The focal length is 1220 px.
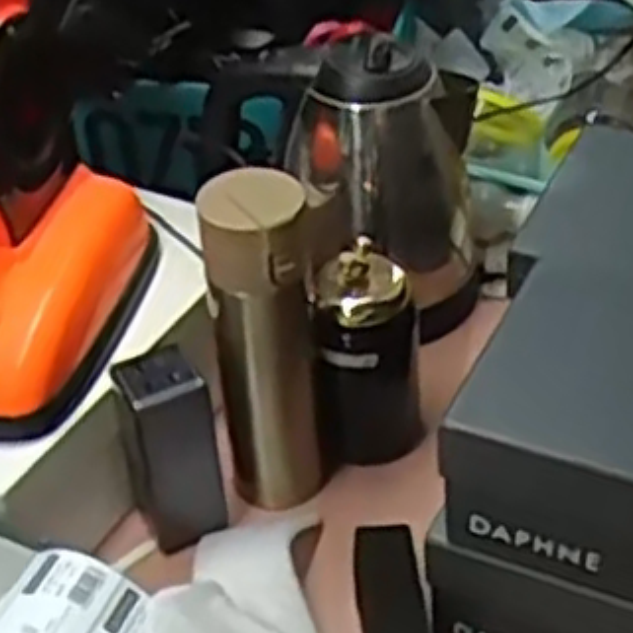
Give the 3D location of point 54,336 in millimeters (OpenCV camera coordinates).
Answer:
(-159, 11, 765)

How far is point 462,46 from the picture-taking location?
3.734 feet

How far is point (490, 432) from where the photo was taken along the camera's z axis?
0.616 m

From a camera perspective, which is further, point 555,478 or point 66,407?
point 66,407

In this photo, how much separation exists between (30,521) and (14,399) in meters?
0.148

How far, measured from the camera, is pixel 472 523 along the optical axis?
2.188ft

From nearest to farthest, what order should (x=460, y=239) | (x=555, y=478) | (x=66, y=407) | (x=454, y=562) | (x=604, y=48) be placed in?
(x=555, y=478), (x=454, y=562), (x=66, y=407), (x=460, y=239), (x=604, y=48)

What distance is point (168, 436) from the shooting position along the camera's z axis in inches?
30.50

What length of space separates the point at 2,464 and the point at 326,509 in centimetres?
21.1

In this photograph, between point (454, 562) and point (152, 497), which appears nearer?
point (454, 562)

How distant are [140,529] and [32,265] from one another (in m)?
0.199

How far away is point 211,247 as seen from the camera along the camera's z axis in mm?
717

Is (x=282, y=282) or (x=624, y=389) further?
(x=282, y=282)

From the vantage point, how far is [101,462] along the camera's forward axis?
2.773 ft

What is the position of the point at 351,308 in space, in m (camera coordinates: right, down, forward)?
(0.023, -0.005, 0.789)

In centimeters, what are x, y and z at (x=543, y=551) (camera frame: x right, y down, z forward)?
(12.1, 12.5, 65.4)

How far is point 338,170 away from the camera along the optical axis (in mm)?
921

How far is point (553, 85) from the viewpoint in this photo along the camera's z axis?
105.5cm

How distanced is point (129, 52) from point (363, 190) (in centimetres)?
24.1

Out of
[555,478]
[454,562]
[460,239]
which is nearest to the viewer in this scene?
[555,478]

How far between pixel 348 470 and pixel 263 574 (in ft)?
0.378

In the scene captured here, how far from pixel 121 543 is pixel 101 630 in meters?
0.189

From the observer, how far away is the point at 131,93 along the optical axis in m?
1.015
